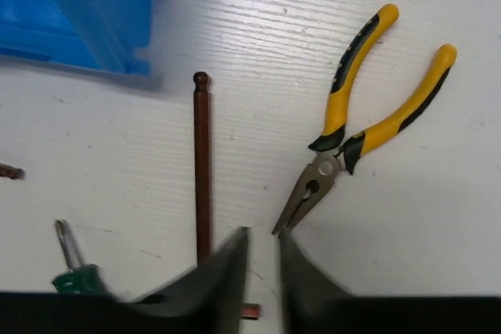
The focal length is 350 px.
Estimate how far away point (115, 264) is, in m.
0.271
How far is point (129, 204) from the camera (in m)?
0.258
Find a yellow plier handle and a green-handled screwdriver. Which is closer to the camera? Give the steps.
Yellow plier handle: at (330, 138), depth ~ 22.7 cm
Green-handled screwdriver: at (82, 280), depth ~ 25.6 cm
Compare the depths: 22.7 < 25.6
Answer: yellow plier handle
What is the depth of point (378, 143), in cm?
22.7
